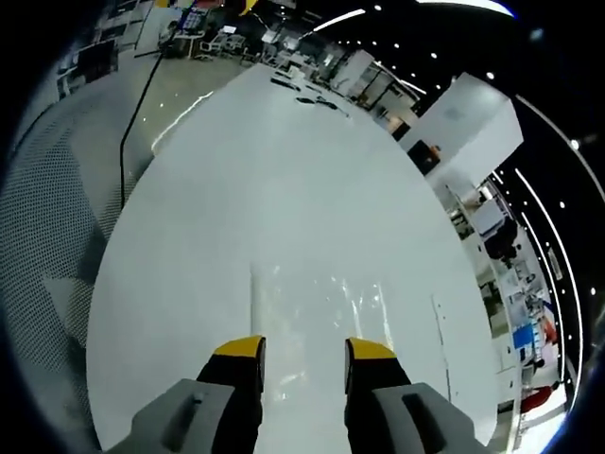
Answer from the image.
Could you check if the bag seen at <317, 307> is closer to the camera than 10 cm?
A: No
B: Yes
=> A
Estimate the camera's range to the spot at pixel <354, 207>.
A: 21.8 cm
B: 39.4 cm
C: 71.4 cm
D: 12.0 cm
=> B
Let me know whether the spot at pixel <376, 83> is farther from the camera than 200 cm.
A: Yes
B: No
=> A
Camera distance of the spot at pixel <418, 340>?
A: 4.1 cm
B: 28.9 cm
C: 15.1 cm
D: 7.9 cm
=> B
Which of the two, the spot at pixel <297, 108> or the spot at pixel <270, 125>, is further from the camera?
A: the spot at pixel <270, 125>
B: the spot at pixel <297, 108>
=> B
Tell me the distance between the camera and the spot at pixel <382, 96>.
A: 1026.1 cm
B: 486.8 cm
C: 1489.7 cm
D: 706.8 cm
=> B
